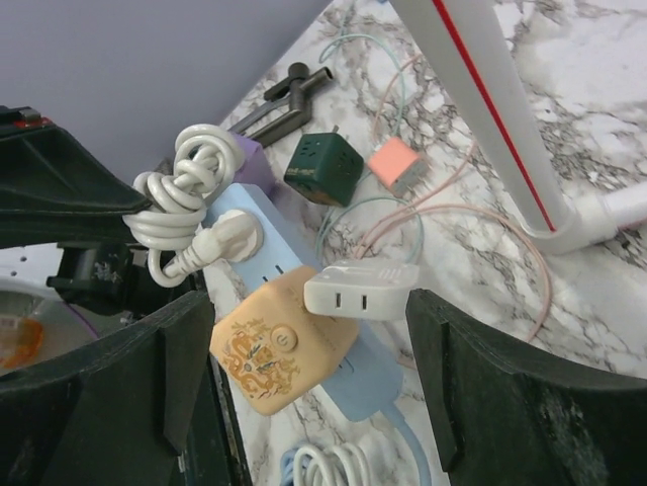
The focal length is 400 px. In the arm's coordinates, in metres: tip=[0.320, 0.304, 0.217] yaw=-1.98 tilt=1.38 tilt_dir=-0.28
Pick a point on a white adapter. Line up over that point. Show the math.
White adapter: at (371, 288)
Where the gripper would land: (372, 325)
Gap right in the image ≈ 0.004 m
Gap up in the image ≈ 0.015 m
Image right, in the arm's axes = (cos(yaw), sin(yaw)) = (cos(-1.98), sin(-1.98)) = (-0.398, -0.917)
Image up, in the arm's axes = (-sin(yaw), cos(yaw)) = (0.917, -0.398)
Move = gap right × image right + gap up × image up = 0.004 × (-0.398, -0.917) + 0.015 × (0.917, -0.398) = (0.012, -0.010) m
Target = tip + move = (0.320, 0.304) + (0.012, -0.010) = (0.332, 0.294) m
Length of the move = √(0.012² + (-0.010)²) = 0.016 m
Lined up before moving (within 0.02 m)? 0.016 < 0.02, so yes
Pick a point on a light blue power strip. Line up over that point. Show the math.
Light blue power strip: at (365, 385)
Where the gripper would land: (372, 325)
Gap right in the image ≈ -0.045 m
Gap up in the image ≈ -0.015 m
Image right, in the arm's axes = (cos(yaw), sin(yaw)) = (cos(-1.98), sin(-1.98)) = (-0.398, -0.917)
Image up, in the arm's axes = (-sin(yaw), cos(yaw)) = (0.917, -0.398)
Move = gap right × image right + gap up × image up = -0.045 × (-0.398, -0.917) + (-0.015) × (0.917, -0.398) = (0.004, 0.047) m
Target = tip + move = (0.320, 0.304) + (0.004, 0.047) = (0.324, 0.351) m
Length of the move = √(0.004² + 0.047²) = 0.047 m
Lined up before moving (within 0.02 m)? 0.047 ≥ 0.02, so no
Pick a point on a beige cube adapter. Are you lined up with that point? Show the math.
Beige cube adapter: at (277, 349)
Where the gripper would land: (372, 325)
Gap right in the image ≈ -0.048 m
Gap up in the image ≈ -0.007 m
Image right, in the arm's axes = (cos(yaw), sin(yaw)) = (cos(-1.98), sin(-1.98)) = (-0.398, -0.917)
Image up, in the arm's axes = (-sin(yaw), cos(yaw)) = (0.917, -0.398)
Move = gap right × image right + gap up × image up = -0.048 × (-0.398, -0.917) + (-0.007) × (0.917, -0.398) = (0.013, 0.047) m
Target = tip + move = (0.320, 0.304) + (0.013, 0.047) = (0.333, 0.351) m
Length of the move = √(0.013² + 0.047²) = 0.049 m
Lined up (within 0.02 m)? 0.049 ≥ 0.02, so no
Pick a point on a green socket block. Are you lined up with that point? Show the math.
Green socket block: at (325, 169)
Where the gripper would land: (372, 325)
Gap right in the image ≈ -0.091 m
Gap up in the image ≈ 0.190 m
Image right, in the arm's axes = (cos(yaw), sin(yaw)) = (cos(-1.98), sin(-1.98)) = (-0.398, -0.917)
Image up, in the arm's axes = (-sin(yaw), cos(yaw)) = (0.917, -0.398)
Move = gap right × image right + gap up × image up = -0.091 × (-0.398, -0.917) + 0.190 × (0.917, -0.398) = (0.210, 0.008) m
Target = tip + move = (0.320, 0.304) + (0.210, 0.008) = (0.530, 0.312) m
Length of the move = √(0.210² + 0.008²) = 0.210 m
Lined up (within 0.02 m)? 0.210 ≥ 0.02, so no
